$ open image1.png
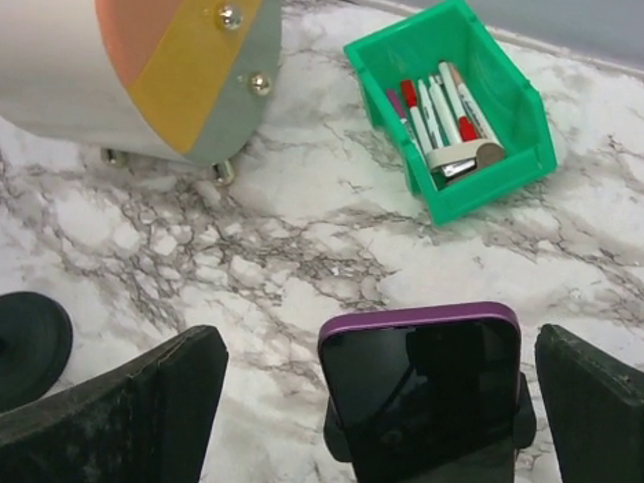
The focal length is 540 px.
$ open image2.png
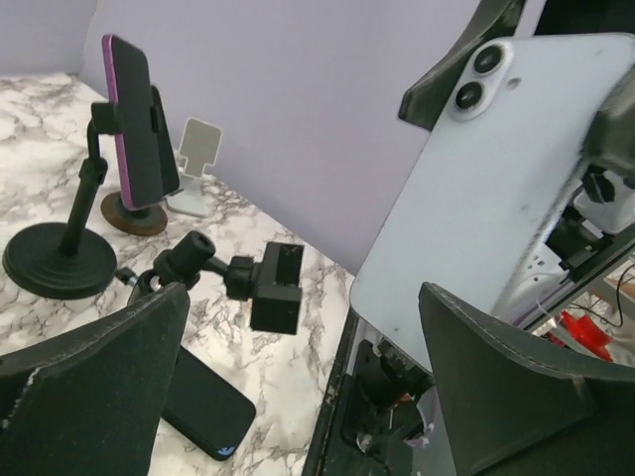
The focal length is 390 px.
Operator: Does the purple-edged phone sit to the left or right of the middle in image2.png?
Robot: left
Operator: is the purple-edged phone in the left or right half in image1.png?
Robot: right
